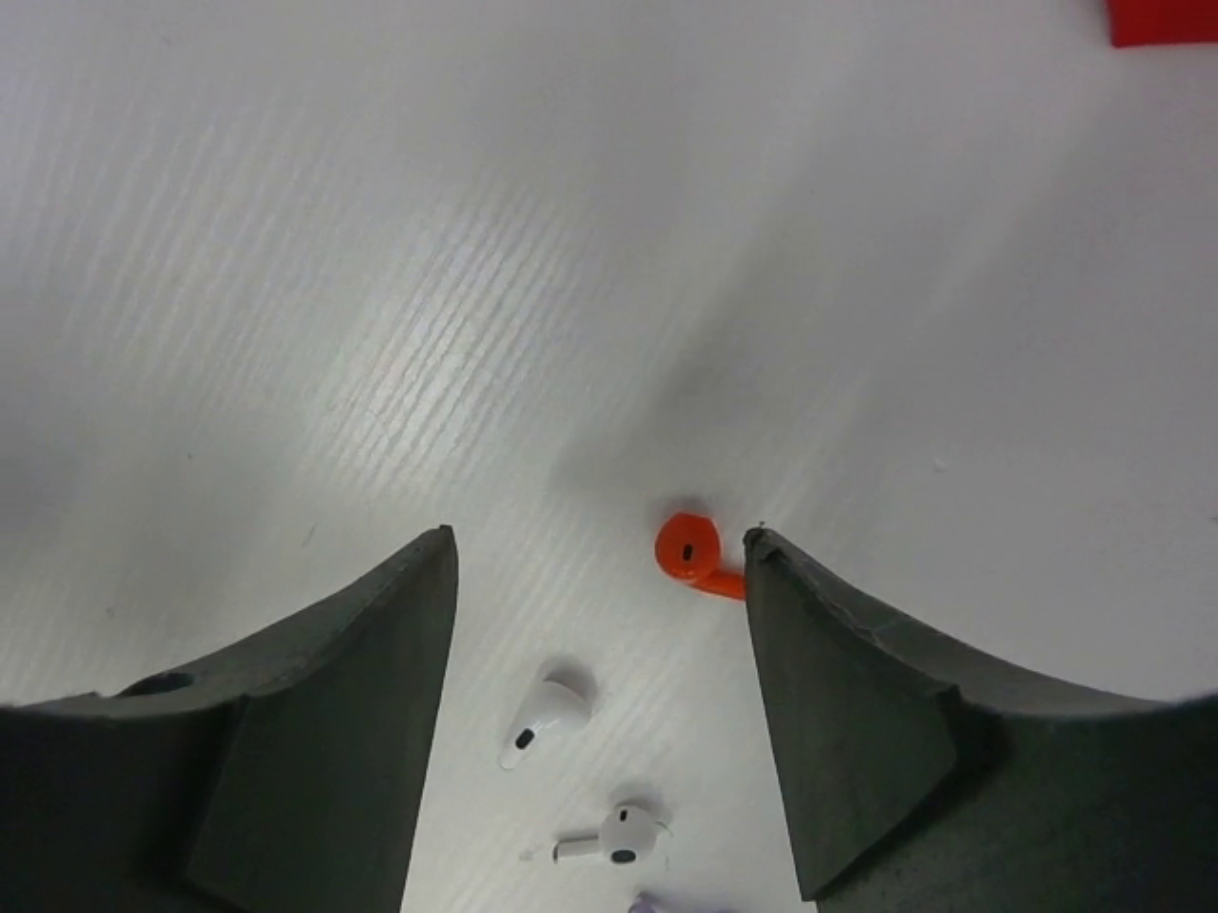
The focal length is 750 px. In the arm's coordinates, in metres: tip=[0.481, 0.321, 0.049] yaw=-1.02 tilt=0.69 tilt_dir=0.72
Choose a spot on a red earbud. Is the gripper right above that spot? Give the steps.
Red earbud: at (687, 543)
Spot straight below the gripper: (620, 498)
Offset right in the image ≈ 0.017 m
Offset up in the image ≈ -0.008 m
Image right, in the arm's axes = (cos(yaw), sin(yaw)) = (cos(-1.02), sin(-1.02)) = (0.523, -0.852)
Image up, in the arm's axes = (-sin(yaw), cos(yaw)) = (0.852, 0.523)
Move = offset right × image right + offset up × image up = 0.017 × (0.523, -0.852) + (-0.008) × (0.852, 0.523) = (0.002, -0.019) m
New position = tip + move = (0.481, 0.321) + (0.002, -0.019) = (0.483, 0.302) m
Distance to move = √(0.002² + (-0.019)²) = 0.019 m
Lined up (within 0.02 m)? 0.019 < 0.02, so yes
